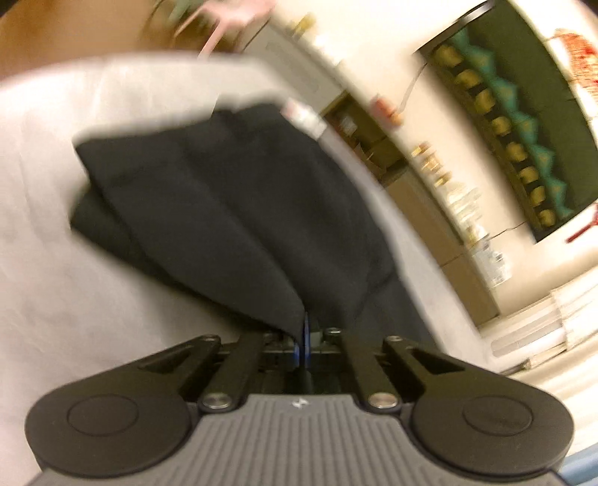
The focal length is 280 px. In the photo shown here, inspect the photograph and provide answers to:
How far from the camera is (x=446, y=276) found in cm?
154.4

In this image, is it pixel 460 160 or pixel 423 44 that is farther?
pixel 460 160

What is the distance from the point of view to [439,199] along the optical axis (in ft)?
4.529

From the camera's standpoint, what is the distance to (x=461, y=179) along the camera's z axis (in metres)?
1.545

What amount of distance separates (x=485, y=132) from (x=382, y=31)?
862mm

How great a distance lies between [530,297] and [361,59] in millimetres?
2220

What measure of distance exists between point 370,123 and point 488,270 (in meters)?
1.313

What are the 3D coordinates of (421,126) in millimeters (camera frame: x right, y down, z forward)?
(749, -800, 1478)

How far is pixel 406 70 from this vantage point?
4.359 feet

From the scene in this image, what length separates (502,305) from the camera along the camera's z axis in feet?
6.177

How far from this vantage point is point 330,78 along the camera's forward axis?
1223mm

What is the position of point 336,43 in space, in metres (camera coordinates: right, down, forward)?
(0.235, -1.334, 1.376)

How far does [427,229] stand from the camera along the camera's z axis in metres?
1.434

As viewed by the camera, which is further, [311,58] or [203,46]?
[203,46]

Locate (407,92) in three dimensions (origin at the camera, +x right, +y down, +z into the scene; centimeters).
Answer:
(65.5, -99.2, 140.1)

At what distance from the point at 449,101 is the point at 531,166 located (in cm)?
65.0

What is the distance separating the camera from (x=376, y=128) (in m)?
1.466

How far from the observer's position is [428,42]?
1106 millimetres

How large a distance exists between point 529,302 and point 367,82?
2131mm

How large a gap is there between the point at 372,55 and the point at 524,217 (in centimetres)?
143.4
